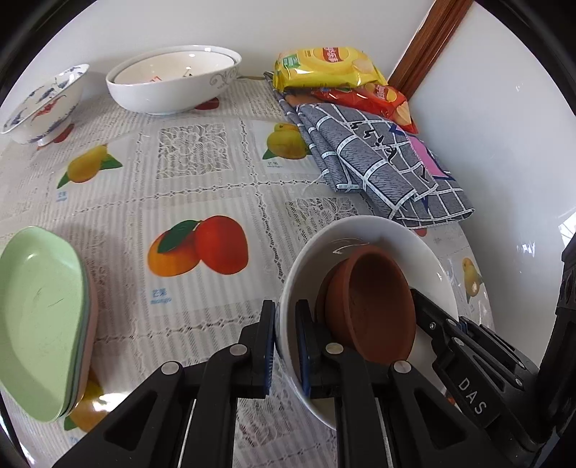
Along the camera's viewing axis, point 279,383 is 14.3 cm out.
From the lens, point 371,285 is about 12.9 cm away.
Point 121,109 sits 21.3 cm from the camera.
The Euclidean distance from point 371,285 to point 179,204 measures 16.8 cm.
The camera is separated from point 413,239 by 12.8 cm.
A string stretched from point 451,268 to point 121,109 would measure 54.0 cm.
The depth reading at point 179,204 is 17.9 cm.
